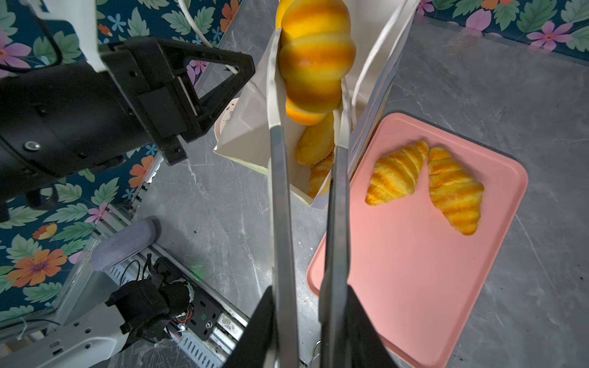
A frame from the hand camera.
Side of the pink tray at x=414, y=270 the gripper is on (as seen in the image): left
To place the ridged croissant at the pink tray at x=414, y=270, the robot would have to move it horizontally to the right in the image.
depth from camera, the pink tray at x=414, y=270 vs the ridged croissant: farther
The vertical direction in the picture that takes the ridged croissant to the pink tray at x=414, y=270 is down.
